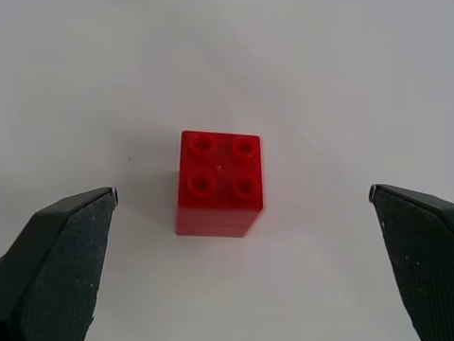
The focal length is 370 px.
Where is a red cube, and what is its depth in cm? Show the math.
Location: (219, 183)
Edge pixels: (177, 182), (263, 188)
Size in pixels = sqrt((263 - 177)^2 + (188 - 182)^2) = 86 px
True size ≈ 2.9 cm
Distance = focal length * true size / size in pixels = 370 * 2.9 / 86 = 12.5 cm
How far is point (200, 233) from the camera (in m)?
0.150
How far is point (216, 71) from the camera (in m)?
0.188
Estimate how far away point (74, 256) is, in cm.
7.5
